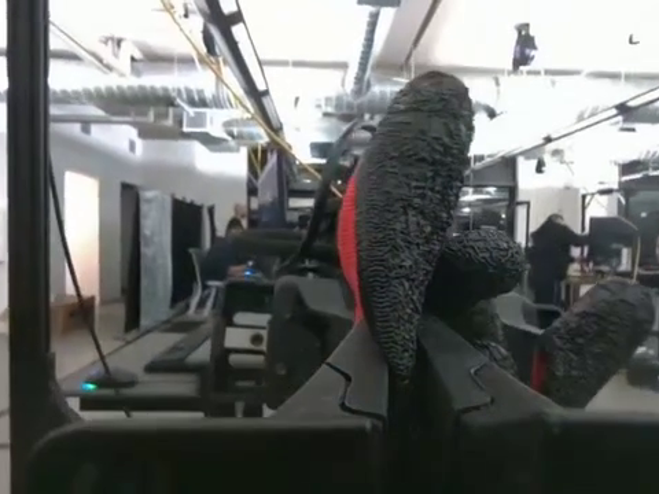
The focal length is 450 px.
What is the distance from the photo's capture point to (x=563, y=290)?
4.747m

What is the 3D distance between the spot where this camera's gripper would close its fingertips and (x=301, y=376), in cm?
9.7

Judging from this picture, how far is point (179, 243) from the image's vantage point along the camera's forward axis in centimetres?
541.2

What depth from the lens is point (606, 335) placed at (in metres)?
0.116

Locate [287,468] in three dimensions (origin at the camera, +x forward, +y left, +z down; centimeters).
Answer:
(3.5, 0.3, 1.8)

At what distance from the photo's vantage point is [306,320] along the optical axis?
197 millimetres

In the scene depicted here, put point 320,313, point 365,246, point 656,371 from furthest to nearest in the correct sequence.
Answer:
point 656,371 > point 320,313 > point 365,246

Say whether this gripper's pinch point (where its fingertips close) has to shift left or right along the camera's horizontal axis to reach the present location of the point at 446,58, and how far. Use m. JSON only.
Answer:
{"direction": "right", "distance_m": 1.153}

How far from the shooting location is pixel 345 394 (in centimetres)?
6.3

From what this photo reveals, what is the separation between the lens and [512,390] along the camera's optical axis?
0.210ft

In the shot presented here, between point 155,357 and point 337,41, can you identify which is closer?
point 155,357

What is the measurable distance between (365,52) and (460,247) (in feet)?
13.857

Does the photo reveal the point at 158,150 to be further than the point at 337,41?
Yes

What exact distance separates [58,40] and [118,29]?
524 mm

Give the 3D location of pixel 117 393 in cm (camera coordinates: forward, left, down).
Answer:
(106.9, 50.1, 34.7)

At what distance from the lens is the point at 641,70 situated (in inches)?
165.47

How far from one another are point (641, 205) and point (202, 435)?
6.367 metres

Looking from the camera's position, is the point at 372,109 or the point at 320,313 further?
the point at 372,109

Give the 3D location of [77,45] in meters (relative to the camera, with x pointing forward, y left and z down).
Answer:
(4.195, 2.322, -1.859)

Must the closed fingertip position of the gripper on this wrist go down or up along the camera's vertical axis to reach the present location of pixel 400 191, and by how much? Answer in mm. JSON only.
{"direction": "up", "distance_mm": 30}

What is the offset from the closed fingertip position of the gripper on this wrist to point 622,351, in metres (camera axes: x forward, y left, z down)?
(0.007, -0.063, 0.009)

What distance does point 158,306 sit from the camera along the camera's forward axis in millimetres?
5034

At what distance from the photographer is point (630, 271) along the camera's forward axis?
4.214 metres

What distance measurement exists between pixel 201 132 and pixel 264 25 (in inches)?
83.43

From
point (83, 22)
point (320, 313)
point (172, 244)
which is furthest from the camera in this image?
point (172, 244)

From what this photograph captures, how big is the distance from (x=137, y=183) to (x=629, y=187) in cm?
602.4

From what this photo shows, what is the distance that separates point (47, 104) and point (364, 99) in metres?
4.613
